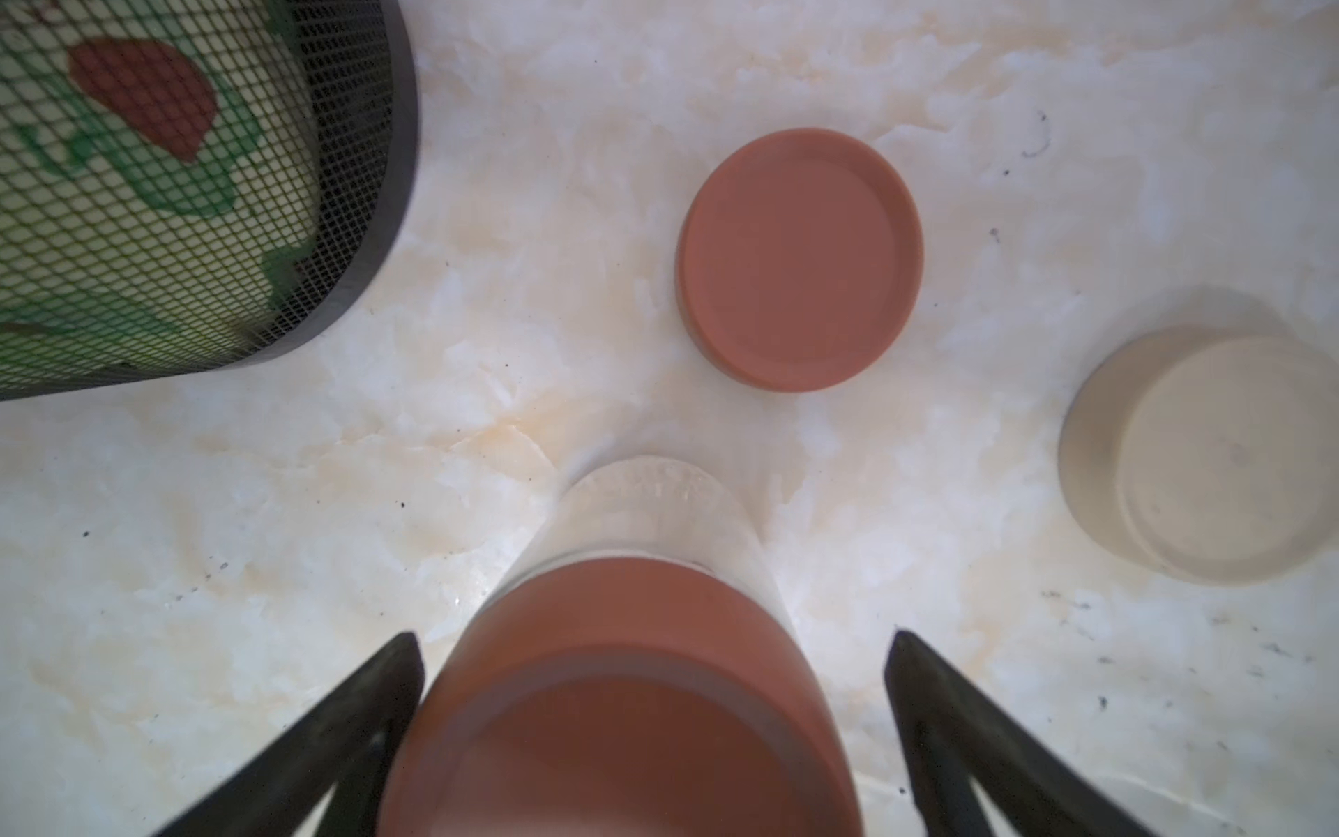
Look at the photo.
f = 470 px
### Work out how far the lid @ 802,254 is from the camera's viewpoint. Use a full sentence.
Relative to the camera, the lid @ 802,254 sits at a depth of 15.5 cm.

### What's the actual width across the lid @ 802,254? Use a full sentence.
The lid @ 802,254 is approximately 8.0 cm in width.

